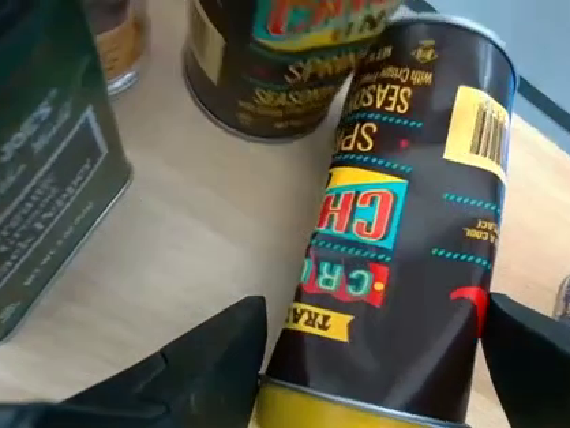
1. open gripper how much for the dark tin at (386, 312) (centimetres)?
Close to 4.2 cm.
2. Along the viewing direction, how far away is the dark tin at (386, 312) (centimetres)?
It's 9.2 cm away.
